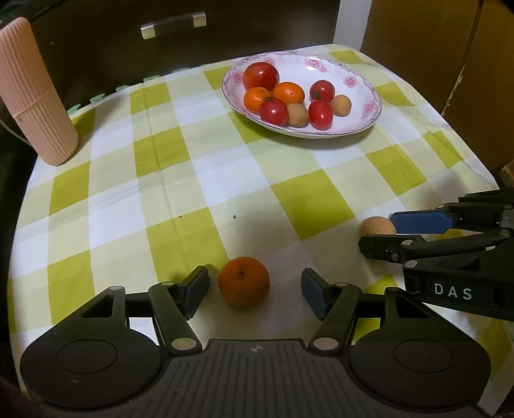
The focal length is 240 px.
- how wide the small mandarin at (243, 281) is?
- 3.2 cm.
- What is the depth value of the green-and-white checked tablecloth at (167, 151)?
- 22.3 cm.
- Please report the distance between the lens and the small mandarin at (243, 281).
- 13.8 cm.
